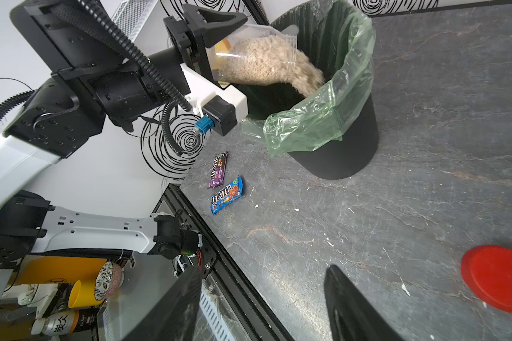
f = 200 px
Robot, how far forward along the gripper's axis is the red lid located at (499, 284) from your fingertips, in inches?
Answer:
3.7 in
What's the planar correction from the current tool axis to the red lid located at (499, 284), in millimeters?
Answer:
right by 285 mm / down by 146 mm
